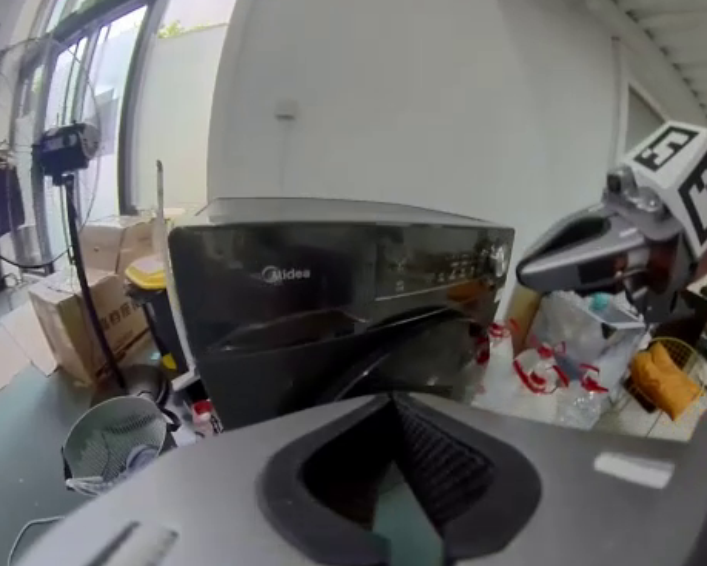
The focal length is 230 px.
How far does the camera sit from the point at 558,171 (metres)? 0.926 m
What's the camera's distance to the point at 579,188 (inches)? 37.5 in
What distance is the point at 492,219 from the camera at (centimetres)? 104.2 cm
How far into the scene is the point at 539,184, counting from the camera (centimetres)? 96.0 cm
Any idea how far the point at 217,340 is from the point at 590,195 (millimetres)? 1872 mm
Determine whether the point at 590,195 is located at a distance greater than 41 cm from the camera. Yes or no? yes
